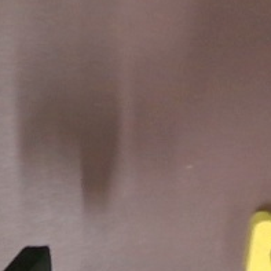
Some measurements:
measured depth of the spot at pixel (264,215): 18.5 centimetres
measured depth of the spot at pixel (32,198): 19.2 centimetres
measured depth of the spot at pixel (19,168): 18.9 centimetres
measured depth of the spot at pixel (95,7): 17.1 centimetres
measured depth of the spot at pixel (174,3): 16.9 centimetres
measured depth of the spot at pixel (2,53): 17.8 centimetres
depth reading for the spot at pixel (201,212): 18.9 centimetres
